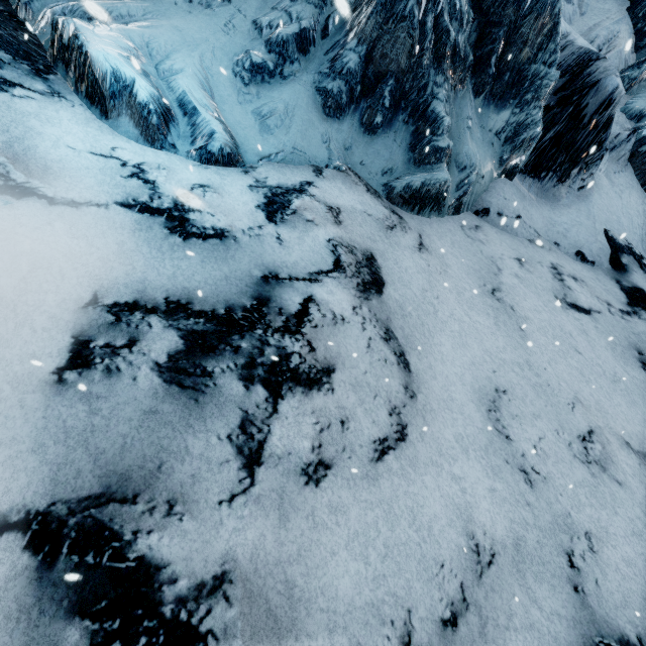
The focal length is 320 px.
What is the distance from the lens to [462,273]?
6.46m

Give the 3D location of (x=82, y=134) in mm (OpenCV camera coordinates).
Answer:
(-3467, -2711, 4652)

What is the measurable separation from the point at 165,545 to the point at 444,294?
521cm

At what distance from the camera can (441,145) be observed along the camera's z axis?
671cm

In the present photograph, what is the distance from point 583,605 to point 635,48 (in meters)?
18.3

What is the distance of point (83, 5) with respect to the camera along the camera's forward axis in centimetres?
551

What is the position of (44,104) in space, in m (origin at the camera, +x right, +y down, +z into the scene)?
(-4.00, -3.14, 4.64)

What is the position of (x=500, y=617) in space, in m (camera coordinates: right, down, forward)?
(1.71, 2.83, 3.11)

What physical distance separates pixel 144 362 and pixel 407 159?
648 centimetres

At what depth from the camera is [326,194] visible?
18.9 feet

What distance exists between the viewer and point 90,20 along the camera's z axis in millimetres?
5539

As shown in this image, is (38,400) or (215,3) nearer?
(38,400)

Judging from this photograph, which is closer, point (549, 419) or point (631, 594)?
point (631, 594)

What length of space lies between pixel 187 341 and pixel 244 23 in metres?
6.69

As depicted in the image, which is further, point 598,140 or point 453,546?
point 598,140

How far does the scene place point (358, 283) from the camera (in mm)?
4738

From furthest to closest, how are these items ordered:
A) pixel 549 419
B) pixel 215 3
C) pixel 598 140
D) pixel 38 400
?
pixel 598 140
pixel 215 3
pixel 549 419
pixel 38 400

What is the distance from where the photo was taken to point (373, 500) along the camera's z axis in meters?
3.15

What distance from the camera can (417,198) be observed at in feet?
22.4

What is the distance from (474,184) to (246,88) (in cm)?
559

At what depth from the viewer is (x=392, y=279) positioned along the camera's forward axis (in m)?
5.27

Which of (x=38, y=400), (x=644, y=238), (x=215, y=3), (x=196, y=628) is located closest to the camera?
(x=196, y=628)

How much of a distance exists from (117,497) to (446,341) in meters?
4.47
